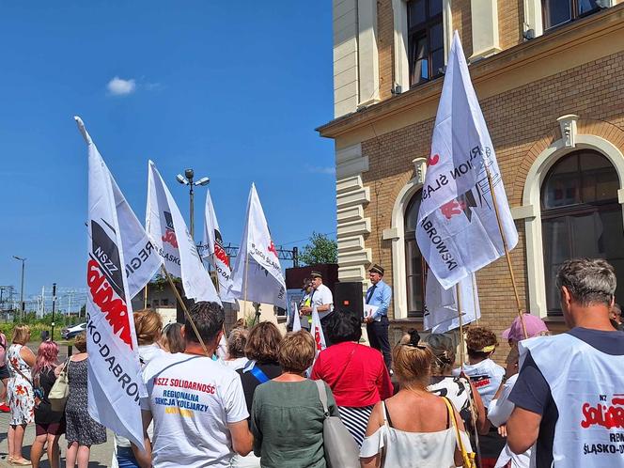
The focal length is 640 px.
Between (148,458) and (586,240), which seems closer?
(148,458)

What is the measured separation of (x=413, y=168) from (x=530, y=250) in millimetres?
3298

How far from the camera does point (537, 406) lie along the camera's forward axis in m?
2.53

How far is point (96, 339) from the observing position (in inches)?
152

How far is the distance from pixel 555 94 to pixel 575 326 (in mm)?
8839

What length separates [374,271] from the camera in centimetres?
1103

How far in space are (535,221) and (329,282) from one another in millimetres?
8257

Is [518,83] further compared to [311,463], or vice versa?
[518,83]

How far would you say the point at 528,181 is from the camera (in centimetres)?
1077

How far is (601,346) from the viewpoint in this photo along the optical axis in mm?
2533

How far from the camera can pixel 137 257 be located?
20.7ft

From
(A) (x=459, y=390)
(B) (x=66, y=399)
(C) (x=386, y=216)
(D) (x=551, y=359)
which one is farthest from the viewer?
(C) (x=386, y=216)

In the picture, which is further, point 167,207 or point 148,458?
point 167,207

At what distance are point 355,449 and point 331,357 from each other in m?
1.04

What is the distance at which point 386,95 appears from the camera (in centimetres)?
1411

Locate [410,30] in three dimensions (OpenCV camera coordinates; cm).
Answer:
(212, -438, 1382)

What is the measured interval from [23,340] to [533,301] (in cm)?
775

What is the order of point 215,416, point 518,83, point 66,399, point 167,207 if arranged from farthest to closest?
point 518,83, point 167,207, point 66,399, point 215,416

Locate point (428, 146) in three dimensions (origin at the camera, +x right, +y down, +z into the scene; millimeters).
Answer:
(2322, -1758, 12828)

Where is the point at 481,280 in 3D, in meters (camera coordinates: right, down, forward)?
(3.05, 0.84, 11.54)

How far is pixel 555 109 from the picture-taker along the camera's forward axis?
10523 mm

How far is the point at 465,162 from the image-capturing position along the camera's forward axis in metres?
4.81

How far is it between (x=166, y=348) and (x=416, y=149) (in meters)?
9.13
